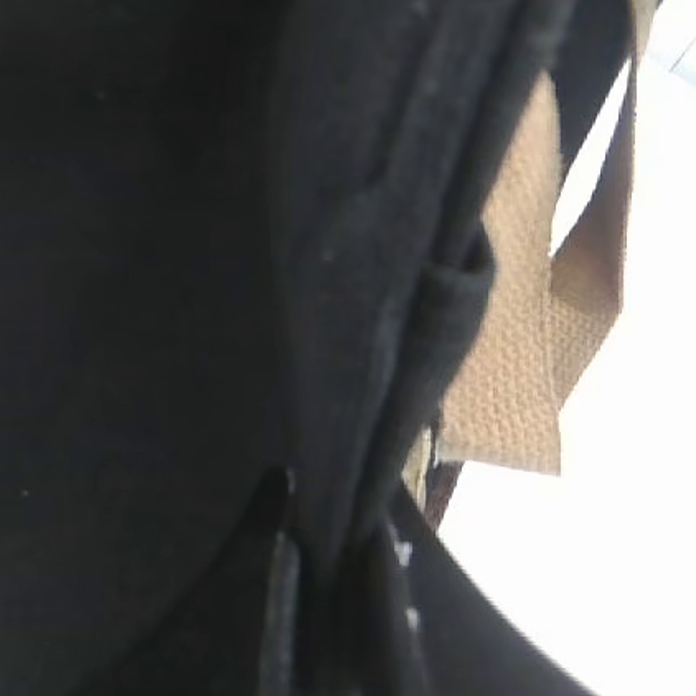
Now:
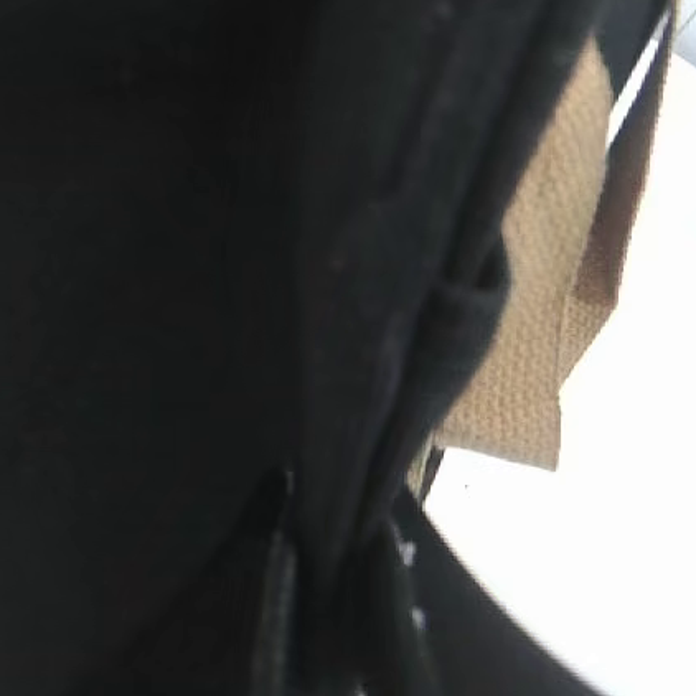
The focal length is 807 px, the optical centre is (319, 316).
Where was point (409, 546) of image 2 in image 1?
on the gripper
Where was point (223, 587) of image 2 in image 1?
on the gripper
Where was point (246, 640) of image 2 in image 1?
on the gripper
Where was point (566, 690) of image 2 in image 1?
on the gripper
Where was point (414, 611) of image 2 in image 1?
on the gripper
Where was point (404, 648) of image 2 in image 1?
on the gripper
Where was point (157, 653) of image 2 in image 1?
on the gripper
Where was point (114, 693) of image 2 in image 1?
on the gripper
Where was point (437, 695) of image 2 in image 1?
on the gripper
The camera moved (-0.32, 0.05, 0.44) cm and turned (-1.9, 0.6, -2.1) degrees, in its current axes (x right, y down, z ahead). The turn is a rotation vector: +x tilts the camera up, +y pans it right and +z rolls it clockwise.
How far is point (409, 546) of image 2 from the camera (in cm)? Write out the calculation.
Match in image 1: it moves with the camera, so can't triangulate
Estimated depth ≈ 9.3 cm
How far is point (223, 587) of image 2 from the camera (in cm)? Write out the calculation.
Match in image 1: it moves with the camera, so can't triangulate
Estimated depth ≈ 8.5 cm
